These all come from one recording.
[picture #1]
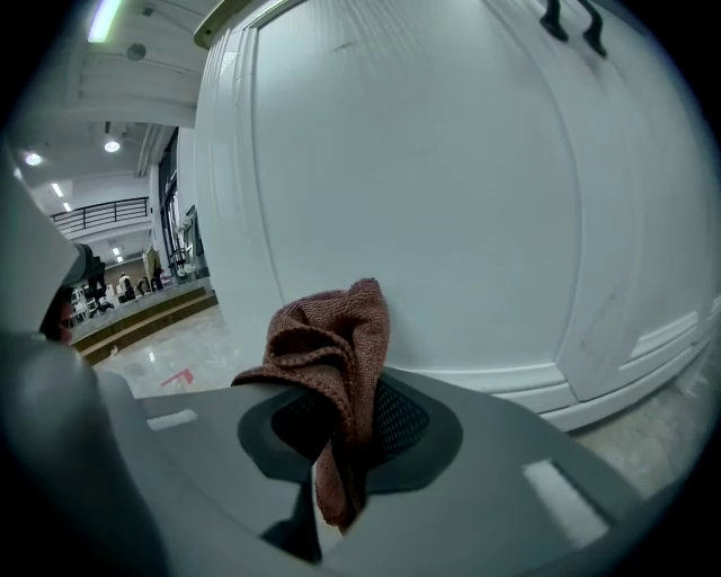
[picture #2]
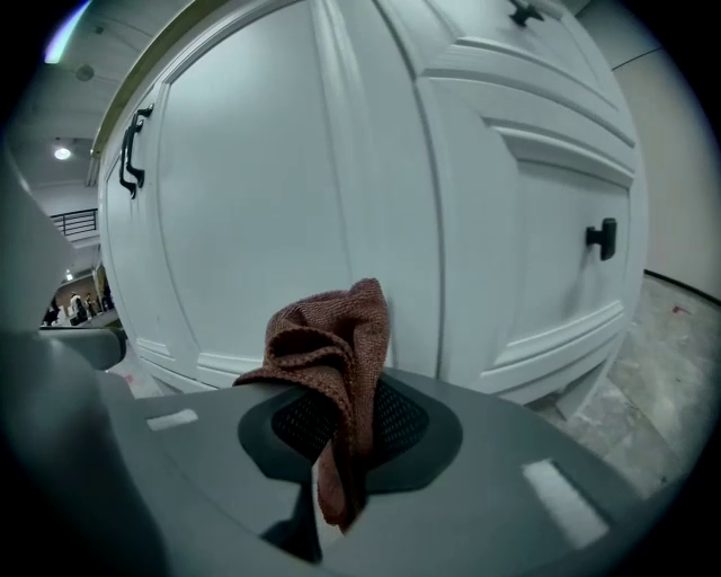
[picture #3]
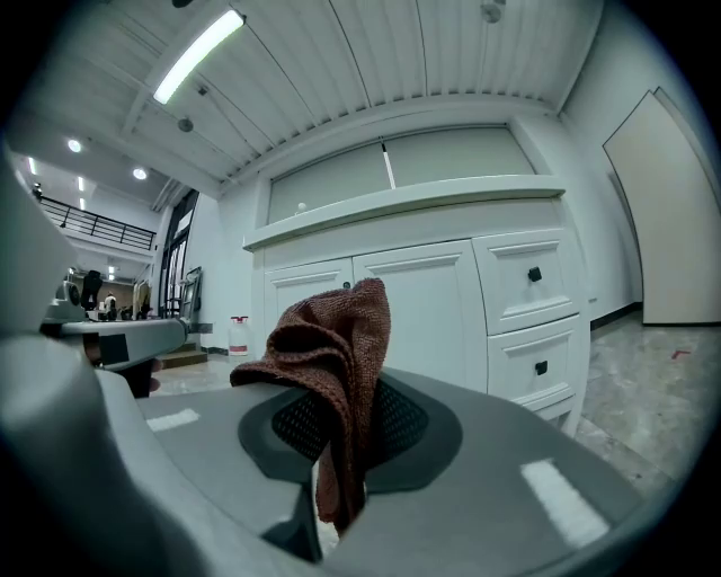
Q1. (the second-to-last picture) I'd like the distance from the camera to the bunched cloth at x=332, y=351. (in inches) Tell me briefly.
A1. Roughly 3.1 inches from the viewpoint.

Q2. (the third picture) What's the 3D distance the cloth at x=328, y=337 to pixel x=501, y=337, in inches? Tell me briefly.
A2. Roughly 16.2 inches.

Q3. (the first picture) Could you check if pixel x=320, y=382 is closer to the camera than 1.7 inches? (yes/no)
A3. no

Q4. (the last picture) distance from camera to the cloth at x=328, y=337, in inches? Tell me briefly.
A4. Roughly 3.2 inches.

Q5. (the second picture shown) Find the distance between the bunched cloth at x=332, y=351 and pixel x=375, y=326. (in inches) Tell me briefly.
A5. Just about 1.0 inches.

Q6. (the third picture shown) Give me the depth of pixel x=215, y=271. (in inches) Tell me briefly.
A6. The camera is 86.0 inches from pixel x=215, y=271.

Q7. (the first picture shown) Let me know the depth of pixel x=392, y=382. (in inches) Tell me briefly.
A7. Approximately 3.1 inches.

